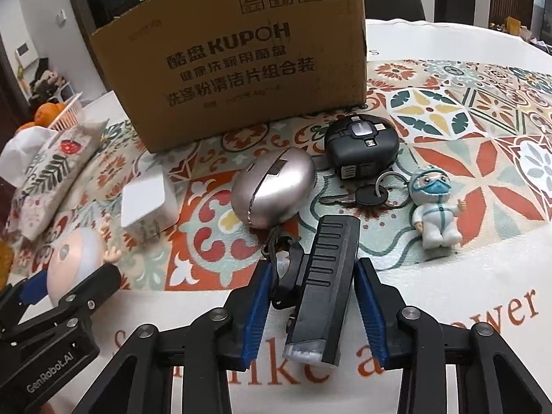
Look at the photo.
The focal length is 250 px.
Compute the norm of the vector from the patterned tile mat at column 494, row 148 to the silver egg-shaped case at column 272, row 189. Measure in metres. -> 0.19 m
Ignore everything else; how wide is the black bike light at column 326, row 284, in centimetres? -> 2 cm
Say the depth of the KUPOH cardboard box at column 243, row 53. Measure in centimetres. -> 17 cm
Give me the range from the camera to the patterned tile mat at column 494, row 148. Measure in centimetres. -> 18 cm
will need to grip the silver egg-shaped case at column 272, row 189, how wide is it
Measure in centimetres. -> 5 cm
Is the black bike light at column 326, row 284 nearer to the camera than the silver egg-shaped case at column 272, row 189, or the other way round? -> the black bike light
